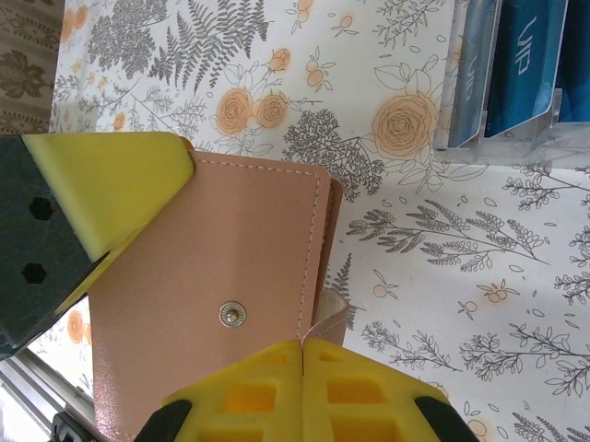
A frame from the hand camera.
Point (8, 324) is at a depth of 9.3 cm.
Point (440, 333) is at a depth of 20.4 cm.
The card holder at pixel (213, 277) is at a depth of 11.6 cm.
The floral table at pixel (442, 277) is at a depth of 20.5 cm.
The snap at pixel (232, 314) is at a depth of 11.7 cm.
